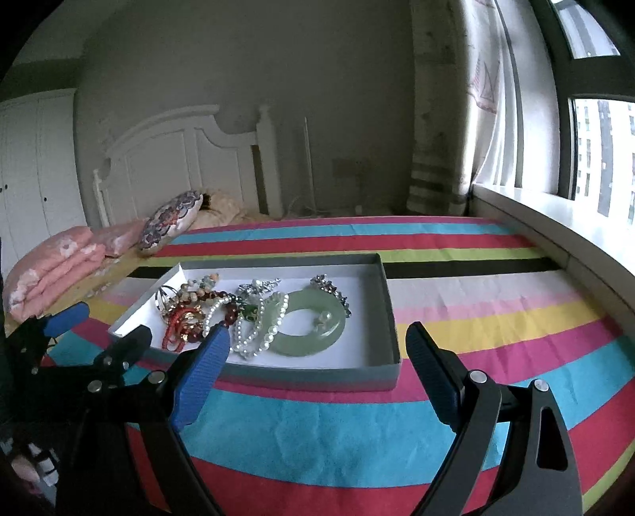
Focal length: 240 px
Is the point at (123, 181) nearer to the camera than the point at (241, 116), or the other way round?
point at (241, 116)
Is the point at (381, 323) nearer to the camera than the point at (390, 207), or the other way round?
point at (381, 323)
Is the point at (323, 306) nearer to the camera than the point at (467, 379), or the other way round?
point at (467, 379)
